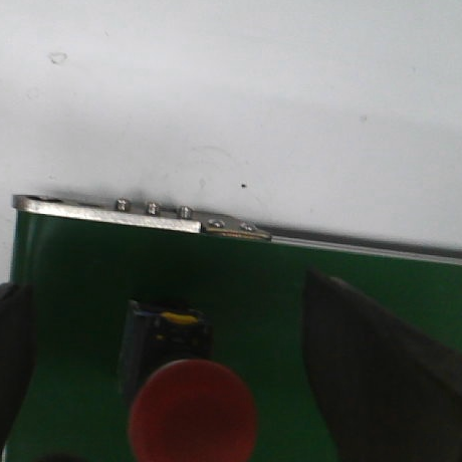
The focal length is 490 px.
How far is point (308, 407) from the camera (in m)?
0.229
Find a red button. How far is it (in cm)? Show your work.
Pixel: (193, 414)
Opposite edges: (132, 410), (255, 410)
Size in pixels = 255 − 132 = 123 px
True size ≈ 3.7 cm
Depth = focal length × true size ÷ size in pixels = 490 × 3.7 ÷ 123 = 14.7 cm
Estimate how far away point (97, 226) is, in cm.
20.7
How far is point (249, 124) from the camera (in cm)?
28.5
